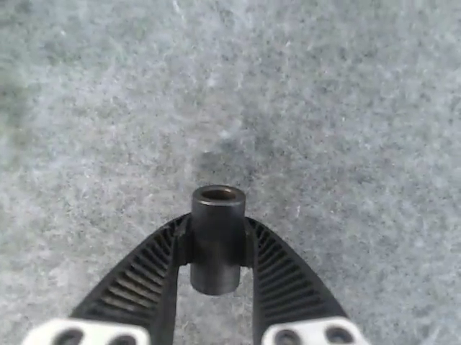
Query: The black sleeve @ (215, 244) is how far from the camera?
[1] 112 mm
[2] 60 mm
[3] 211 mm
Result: 1
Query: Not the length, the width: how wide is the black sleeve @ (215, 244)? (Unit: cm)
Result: 1.9 cm
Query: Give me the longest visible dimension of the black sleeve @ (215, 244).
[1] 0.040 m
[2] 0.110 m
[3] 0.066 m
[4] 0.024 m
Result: 1
